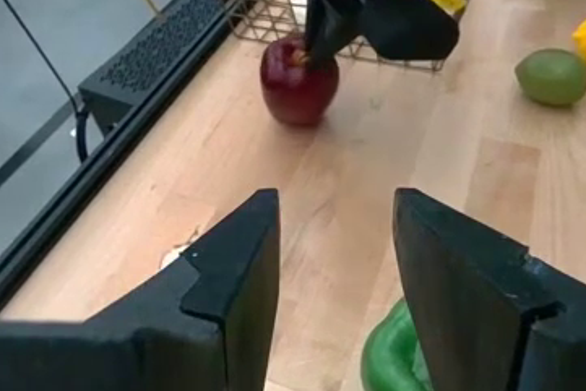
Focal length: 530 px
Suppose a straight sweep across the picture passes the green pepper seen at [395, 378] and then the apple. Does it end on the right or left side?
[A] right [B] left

[B] left

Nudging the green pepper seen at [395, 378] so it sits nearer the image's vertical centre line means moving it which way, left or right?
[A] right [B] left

[B] left

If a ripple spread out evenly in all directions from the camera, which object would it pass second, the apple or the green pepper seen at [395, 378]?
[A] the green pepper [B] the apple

[B] the apple

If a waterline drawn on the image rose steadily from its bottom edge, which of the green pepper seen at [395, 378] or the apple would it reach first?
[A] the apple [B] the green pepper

[B] the green pepper

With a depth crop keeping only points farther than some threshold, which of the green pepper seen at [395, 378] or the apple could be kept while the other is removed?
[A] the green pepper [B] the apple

[B] the apple

